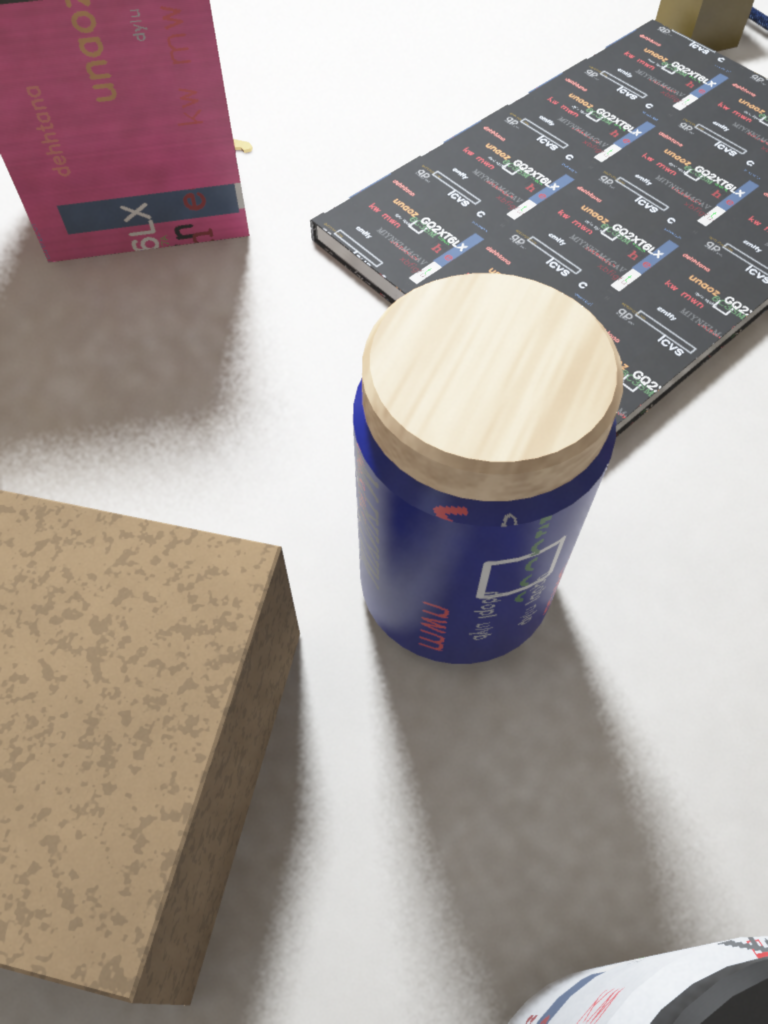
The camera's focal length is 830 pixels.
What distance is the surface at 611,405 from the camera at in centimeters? 18.8 centimeters from the camera.
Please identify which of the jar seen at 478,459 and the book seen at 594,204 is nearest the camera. The jar, it seems.
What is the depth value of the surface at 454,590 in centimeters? The camera is 22.5 centimeters from the surface at 454,590.
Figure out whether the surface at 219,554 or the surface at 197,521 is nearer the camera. It's the surface at 219,554.
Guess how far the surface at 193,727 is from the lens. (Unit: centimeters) Roughly 20.2 centimeters from the viewpoint.
